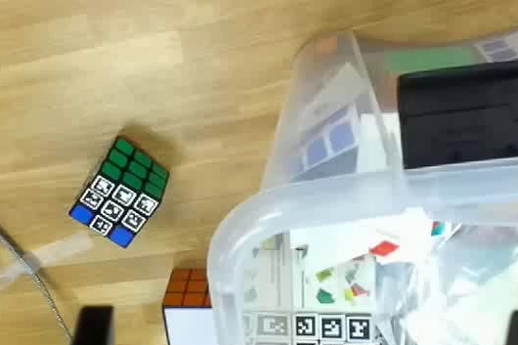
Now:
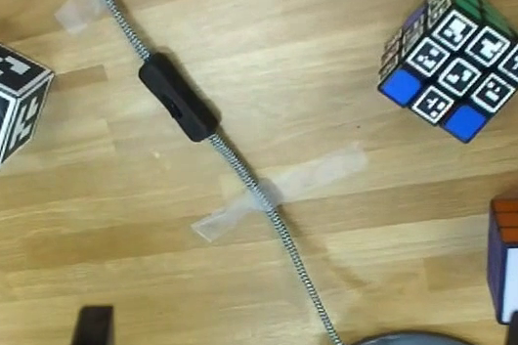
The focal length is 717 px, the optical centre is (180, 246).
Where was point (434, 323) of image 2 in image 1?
[153, 344]
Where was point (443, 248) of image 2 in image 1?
[150, 297]
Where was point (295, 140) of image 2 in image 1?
[43, 228]
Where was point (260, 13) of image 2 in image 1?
[7, 150]
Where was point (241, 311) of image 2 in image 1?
[27, 336]
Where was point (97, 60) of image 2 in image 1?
out of view
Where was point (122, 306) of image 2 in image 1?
out of view
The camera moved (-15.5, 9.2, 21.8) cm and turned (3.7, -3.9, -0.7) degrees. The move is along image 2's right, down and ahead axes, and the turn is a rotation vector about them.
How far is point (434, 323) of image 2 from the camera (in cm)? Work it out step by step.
Same point in image 1: (153, 344)
Lens distortion: small
Without the rotation = (153, 344) rotated by (-3.7, 3.9, 0.7) degrees = (200, 392)
Shift in x = 200 - 434 = -234 px
Pixels from centre = 200 - 180 = 20 px
Depth = (focal length * move right - pixels from centre * move ahead) / shift = (717 * (-15.5) - 20 * 21.8) / (-234) = (-11113.5 - 436) / (-234) = -11549.5 / (-234) = 49.4 cm
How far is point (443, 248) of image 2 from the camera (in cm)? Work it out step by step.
Same point in image 1: (150, 297)
Lens distortion: small
Without the rotation = (150, 297) rotated by (-3.7, 3.9, 0.7) degrees = (198, 344)
Shift in x = 198 - 443 = -245 px
Pixels from centre = 198 - 180 = 18 px
Depth = (focal length * move right - pixels from centre * move ahead) / shift = (717 * (-15.5) - 18 * 21.8) / (-245) = (-11113.5 - 392.4) / (-245) = -11505.9 / (-245) = 47.0 cm
